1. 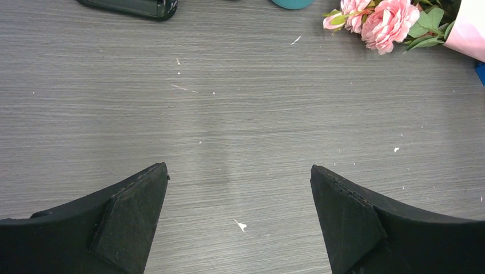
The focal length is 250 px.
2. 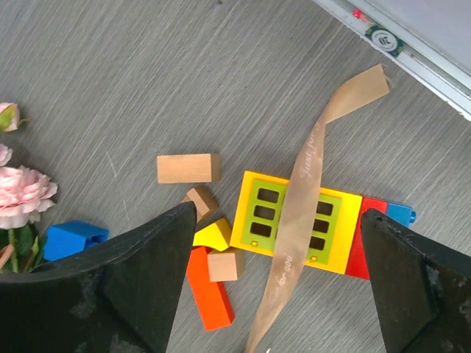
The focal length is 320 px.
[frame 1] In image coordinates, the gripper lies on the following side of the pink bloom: left.
